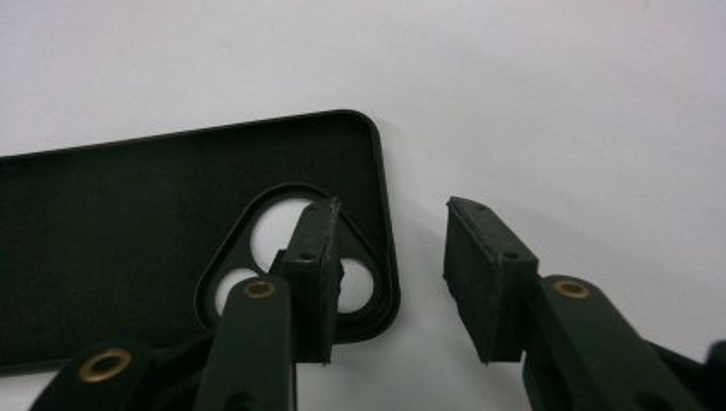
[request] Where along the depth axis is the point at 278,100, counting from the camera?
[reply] About 15.4 cm
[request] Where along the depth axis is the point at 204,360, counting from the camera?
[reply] About 6.5 cm
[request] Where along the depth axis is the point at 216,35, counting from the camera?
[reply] About 17.2 cm
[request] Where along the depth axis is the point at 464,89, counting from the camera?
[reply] About 14.9 cm
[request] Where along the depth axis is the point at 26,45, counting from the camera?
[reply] About 17.9 cm
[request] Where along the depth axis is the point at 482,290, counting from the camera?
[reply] About 7.6 cm
